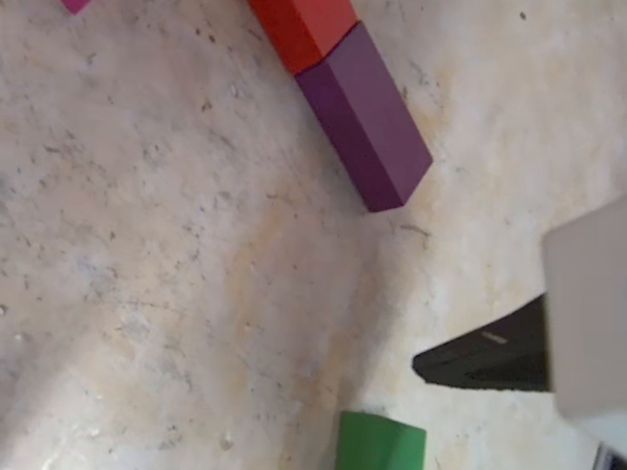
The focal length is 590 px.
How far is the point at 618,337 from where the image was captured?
0.10m

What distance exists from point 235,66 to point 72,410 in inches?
4.64

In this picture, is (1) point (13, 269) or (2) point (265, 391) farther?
(2) point (265, 391)

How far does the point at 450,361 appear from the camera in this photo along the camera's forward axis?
20.7 centimetres

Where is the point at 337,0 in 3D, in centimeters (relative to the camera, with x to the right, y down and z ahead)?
(0.5, -7.4, 22.2)

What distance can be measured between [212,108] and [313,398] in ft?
0.32

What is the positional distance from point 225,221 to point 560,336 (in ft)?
0.35

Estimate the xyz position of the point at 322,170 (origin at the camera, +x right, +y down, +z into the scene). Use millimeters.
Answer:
(1, -21, 228)

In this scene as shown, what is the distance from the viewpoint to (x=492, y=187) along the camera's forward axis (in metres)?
0.32

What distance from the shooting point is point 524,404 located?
316 millimetres

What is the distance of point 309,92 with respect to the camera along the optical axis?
22.4cm

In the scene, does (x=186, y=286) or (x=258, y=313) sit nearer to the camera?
(x=186, y=286)

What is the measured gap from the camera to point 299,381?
20.6cm

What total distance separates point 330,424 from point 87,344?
0.10 meters

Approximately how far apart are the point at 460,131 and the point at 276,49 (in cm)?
11.6

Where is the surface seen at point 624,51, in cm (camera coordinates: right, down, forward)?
(18.0, -10.4, 46.1)

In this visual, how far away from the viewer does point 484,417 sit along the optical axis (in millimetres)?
290

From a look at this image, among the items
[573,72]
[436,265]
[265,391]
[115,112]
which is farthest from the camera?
[573,72]

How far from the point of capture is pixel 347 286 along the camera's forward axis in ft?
0.76

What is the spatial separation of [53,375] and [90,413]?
1.5 cm

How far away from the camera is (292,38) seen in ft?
0.70

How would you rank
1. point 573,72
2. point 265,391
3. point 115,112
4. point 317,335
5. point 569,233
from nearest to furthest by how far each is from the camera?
1. point 569,233
2. point 115,112
3. point 265,391
4. point 317,335
5. point 573,72
